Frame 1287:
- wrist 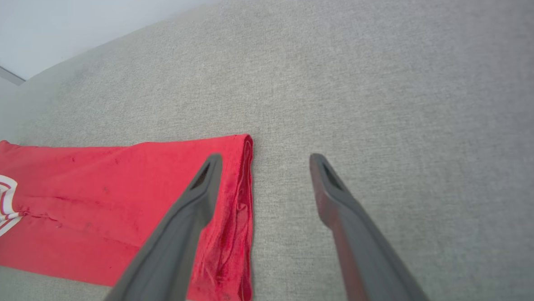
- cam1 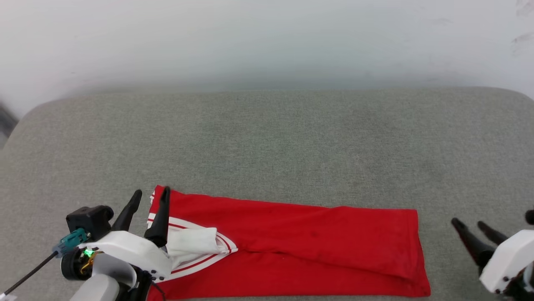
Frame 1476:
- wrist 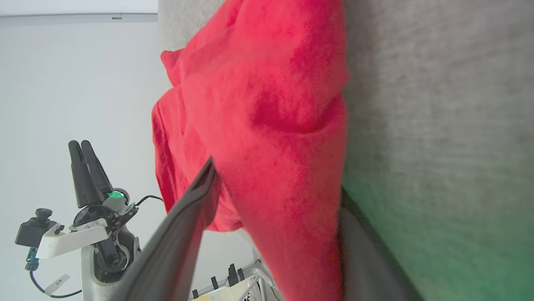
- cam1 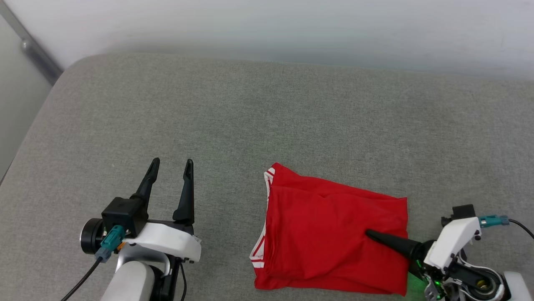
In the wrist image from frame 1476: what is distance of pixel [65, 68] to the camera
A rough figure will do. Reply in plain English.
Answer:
It's about 678 mm away.
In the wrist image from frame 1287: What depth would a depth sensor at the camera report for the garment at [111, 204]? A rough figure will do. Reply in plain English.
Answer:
The depth is 226 mm.
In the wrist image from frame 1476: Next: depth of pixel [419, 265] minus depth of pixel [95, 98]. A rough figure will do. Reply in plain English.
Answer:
Close to -646 mm.
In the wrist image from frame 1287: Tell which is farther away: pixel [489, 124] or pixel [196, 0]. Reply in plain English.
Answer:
Pixel [196, 0] is more distant.
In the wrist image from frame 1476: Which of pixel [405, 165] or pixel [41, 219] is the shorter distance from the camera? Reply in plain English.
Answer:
Going with pixel [405, 165].
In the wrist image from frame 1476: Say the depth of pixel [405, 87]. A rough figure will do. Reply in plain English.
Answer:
Depth: 61 mm.
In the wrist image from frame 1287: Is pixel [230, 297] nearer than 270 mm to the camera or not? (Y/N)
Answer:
Y
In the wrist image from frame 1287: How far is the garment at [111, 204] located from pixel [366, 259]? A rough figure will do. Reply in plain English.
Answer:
Around 255 mm, point to point.
